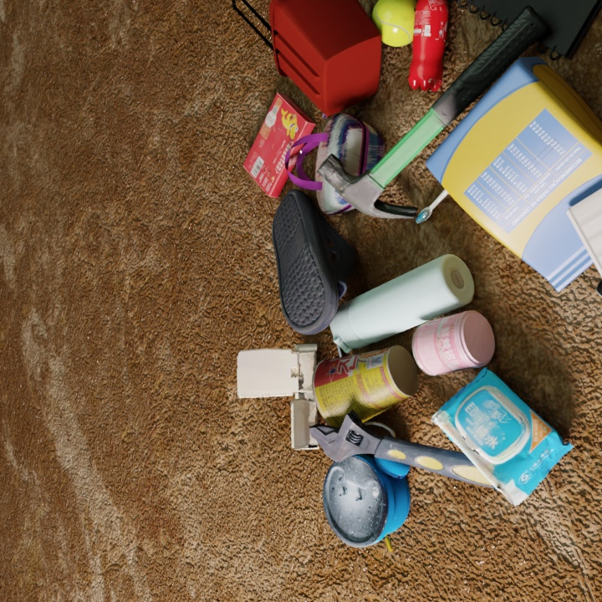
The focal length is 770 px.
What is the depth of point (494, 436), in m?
0.82
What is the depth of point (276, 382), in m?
0.97
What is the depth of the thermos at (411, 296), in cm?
96.8
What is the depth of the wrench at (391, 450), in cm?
92.1
